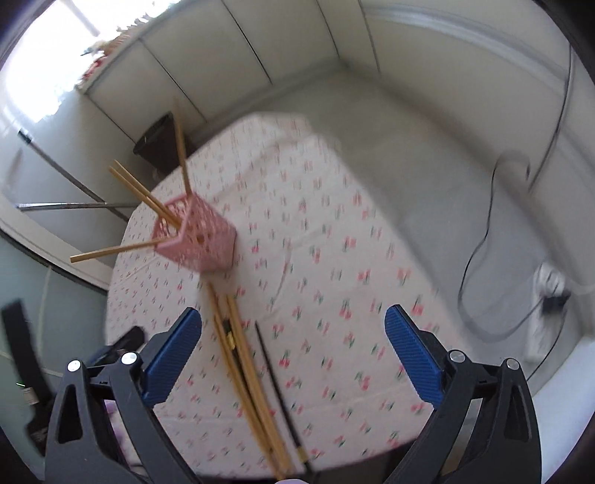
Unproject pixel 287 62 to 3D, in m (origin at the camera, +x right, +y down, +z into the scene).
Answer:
(-0.032, -0.934, 0.891)

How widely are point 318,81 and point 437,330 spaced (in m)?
1.237

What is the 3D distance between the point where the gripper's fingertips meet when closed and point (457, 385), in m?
0.096

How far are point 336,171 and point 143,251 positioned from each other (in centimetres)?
43.5

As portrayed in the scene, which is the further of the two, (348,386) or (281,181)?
(281,181)

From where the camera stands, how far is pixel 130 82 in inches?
26.84

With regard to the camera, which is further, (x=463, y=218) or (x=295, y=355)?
(x=463, y=218)

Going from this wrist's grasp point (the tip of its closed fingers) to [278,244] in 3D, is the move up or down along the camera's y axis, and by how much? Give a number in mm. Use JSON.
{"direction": "up", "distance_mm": 39}

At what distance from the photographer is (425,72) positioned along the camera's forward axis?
0.458 metres

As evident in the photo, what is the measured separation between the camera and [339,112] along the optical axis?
791 millimetres

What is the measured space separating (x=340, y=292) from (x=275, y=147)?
0.289m

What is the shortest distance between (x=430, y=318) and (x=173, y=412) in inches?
14.60

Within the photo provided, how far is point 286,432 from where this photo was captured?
19.0 centimetres

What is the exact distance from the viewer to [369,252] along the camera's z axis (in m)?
0.248

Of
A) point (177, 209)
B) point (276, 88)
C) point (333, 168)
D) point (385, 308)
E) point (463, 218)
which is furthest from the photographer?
point (276, 88)

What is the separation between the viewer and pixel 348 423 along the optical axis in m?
0.174

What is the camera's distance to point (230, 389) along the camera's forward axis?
0.776 feet

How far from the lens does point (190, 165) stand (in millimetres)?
497

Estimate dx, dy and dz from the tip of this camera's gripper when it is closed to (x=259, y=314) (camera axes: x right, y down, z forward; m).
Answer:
(-0.042, 0.047, 0.139)

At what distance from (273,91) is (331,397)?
129.5 centimetres

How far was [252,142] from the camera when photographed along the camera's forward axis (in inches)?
16.72

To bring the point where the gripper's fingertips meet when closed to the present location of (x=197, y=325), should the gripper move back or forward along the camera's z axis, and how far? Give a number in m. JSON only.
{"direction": "back", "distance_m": 0.029}

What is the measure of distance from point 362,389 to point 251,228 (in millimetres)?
257

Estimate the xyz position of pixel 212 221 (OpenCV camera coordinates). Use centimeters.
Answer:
(-10.8, -3.3, 29.0)

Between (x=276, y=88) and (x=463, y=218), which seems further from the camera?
(x=276, y=88)

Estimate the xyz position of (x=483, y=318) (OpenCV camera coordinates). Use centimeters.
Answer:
(40.5, 15.4, 34.4)

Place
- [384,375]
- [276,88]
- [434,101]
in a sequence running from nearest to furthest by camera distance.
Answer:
[384,375] → [434,101] → [276,88]
